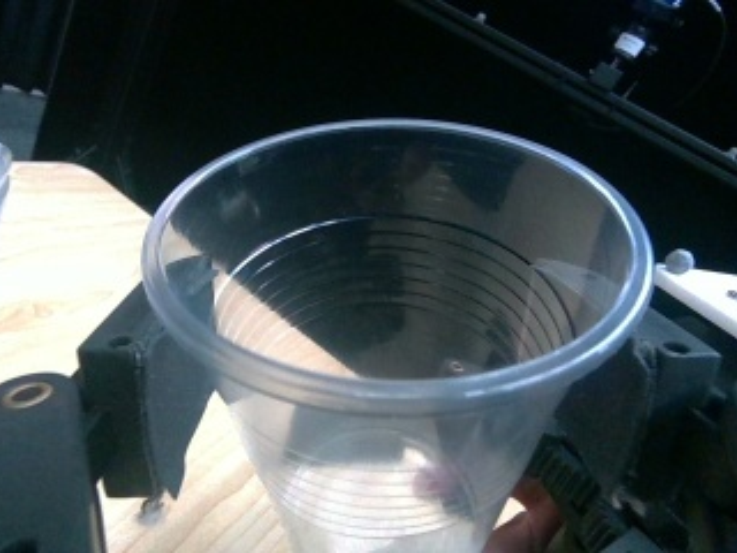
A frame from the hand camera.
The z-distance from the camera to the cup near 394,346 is 6 in.
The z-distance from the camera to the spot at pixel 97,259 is 15 in.
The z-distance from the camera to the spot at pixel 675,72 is 33 in.
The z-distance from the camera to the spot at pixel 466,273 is 5 in.
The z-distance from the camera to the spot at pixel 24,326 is 11 in.
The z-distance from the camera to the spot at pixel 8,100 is 76 in.
